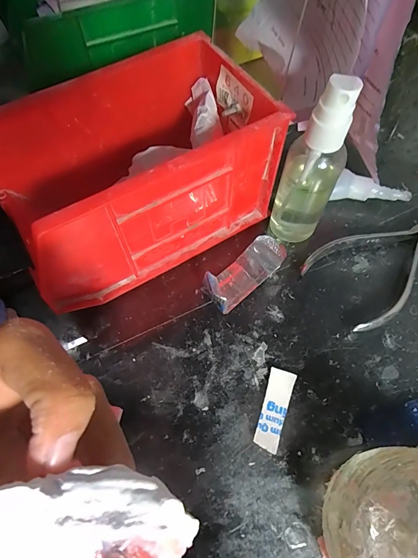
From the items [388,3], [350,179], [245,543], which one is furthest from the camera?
[350,179]

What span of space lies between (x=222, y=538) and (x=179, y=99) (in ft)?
0.919

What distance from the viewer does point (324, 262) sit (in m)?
0.246

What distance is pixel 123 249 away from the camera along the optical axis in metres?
0.204

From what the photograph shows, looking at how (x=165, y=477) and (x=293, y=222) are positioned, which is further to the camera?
(x=293, y=222)

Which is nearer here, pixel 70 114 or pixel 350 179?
pixel 70 114

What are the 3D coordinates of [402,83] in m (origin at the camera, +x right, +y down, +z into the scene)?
(0.210, -0.211, 0.375)

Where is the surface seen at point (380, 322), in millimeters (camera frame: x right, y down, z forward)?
(110, 29, 212)

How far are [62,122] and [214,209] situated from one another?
0.361 feet

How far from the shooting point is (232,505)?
0.173 meters

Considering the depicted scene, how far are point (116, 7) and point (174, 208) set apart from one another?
0.163 m

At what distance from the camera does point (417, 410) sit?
19.1 cm

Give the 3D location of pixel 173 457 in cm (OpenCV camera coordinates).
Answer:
(-2.1, 10.3, 18.3)

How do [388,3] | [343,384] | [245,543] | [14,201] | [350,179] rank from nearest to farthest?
[388,3] → [245,543] → [343,384] → [14,201] → [350,179]

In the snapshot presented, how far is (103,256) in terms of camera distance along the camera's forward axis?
0.199 m

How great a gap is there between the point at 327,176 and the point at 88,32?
0.678ft

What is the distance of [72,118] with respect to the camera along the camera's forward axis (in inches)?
8.31

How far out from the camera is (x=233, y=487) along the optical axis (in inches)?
6.95

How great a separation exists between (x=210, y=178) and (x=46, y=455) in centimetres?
16.2

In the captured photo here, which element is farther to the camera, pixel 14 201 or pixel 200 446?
pixel 14 201

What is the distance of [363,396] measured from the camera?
7.86 inches

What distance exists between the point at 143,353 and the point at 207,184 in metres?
0.114

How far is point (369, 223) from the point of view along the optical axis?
263 millimetres
